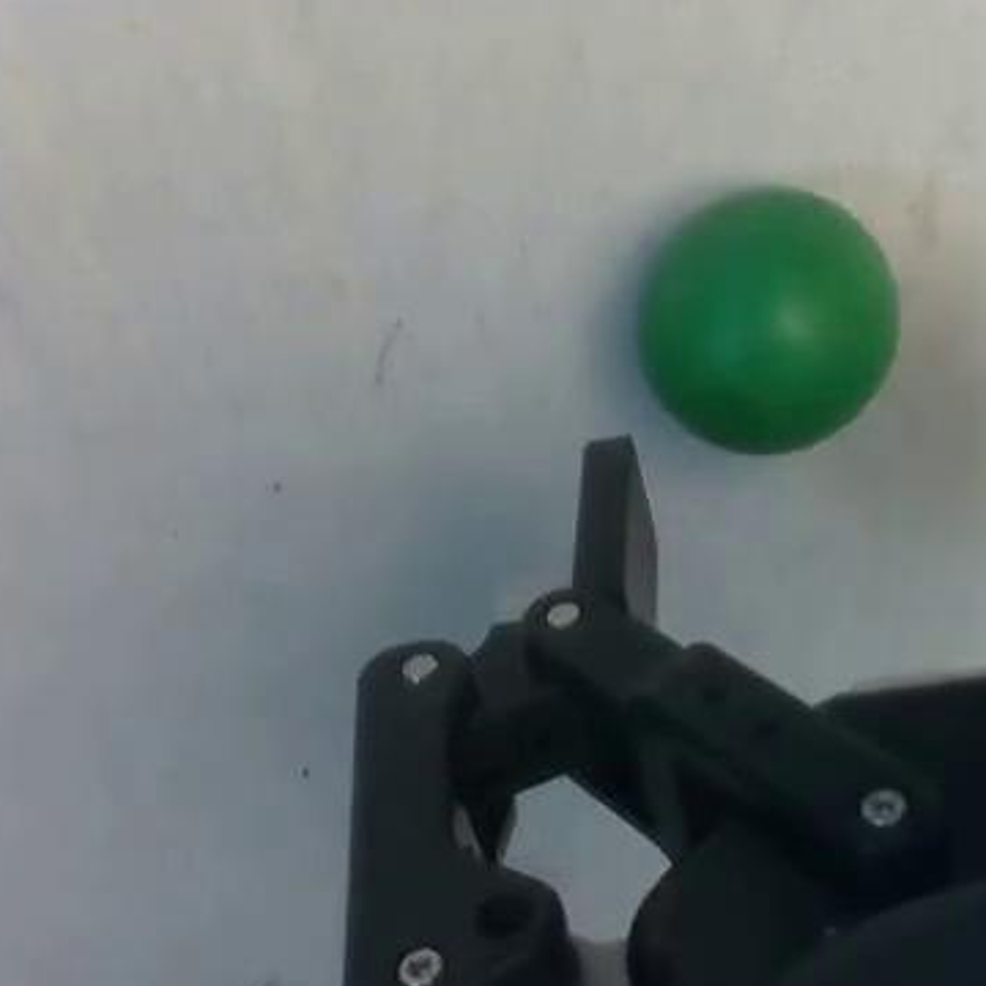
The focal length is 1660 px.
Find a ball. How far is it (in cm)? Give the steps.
Location: (773, 321)
Edge pixels: (768, 187), (768, 453)
Size in the image = 453 − 187 = 266 px
Actual size ≈ 4.2 cm
Distance = focal length × actual size / size in the image = 1660 × 4.2 / 266 = 26.2 cm
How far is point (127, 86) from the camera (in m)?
0.266
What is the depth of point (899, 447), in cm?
31.9
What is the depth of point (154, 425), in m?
0.303
